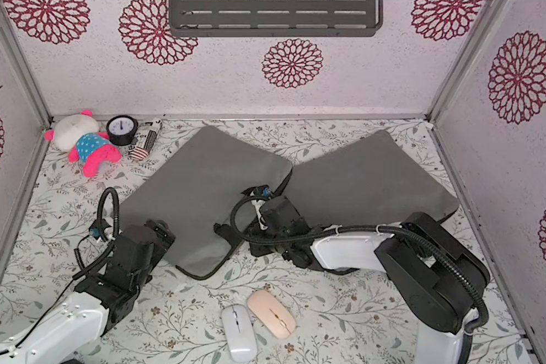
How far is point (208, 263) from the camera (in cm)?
90.3
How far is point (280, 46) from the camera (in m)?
1.103
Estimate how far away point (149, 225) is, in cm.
80.9
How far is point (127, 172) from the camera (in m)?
1.116
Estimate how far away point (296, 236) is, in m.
0.780
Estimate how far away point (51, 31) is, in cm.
105.1
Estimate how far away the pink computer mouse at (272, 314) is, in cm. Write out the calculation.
Physical size ≈ 11.7 cm
Opposite edges: (251, 293), (292, 334)
Apparent size = sqrt((292 - 251)^2 + (334 - 293)^2) = 58 px
Focal length ≈ 410 px
Depth = focal length * physical size / apparent size = 410 * 11.7 / 58 = 82.7 cm
